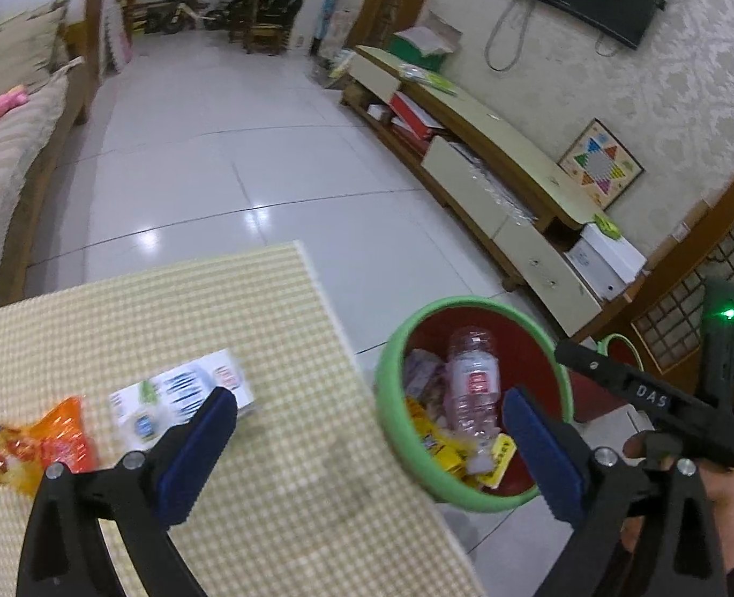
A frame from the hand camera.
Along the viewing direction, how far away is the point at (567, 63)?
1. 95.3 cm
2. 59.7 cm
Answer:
1
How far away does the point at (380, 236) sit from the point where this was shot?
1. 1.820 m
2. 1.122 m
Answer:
2
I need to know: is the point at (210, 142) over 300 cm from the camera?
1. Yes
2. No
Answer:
2
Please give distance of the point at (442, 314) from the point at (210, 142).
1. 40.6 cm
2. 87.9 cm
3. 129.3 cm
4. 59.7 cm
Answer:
3
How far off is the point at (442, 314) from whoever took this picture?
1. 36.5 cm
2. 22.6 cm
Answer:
1
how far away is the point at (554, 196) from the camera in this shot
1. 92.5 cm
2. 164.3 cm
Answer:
1
